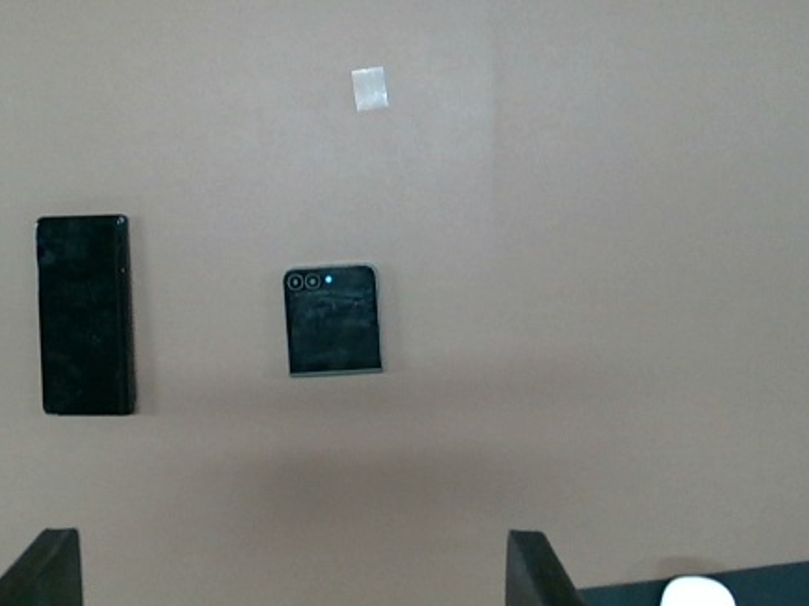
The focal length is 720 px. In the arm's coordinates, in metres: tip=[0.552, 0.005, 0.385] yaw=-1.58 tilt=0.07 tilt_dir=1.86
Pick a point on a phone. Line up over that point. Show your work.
Phone: pixel (84, 285)
Where the gripper would land: (360, 302)
Gap right in the image ≈ -0.213 m
Gap up in the image ≈ 0.016 m
Image right, in the arm's axes = (cos(yaw), sin(yaw)) = (cos(-1.58), sin(-1.58)) = (-0.009, -1.000)
Image up, in the arm's axes = (-sin(yaw), cos(yaw)) = (1.000, -0.009)
Move = gap right * image right + gap up * image up = -0.213 * (-0.009, -1.000) + 0.016 * (1.000, -0.009) = (0.018, 0.213) m
New position = tip + move = (0.552, 0.005) + (0.018, 0.213) = (0.570, 0.218) m
Length of the move = sqrt(0.018^2 + 0.213^2) = 0.214 m
Already lined up (within 0.02 m)? 0.214 >= 0.02, so no
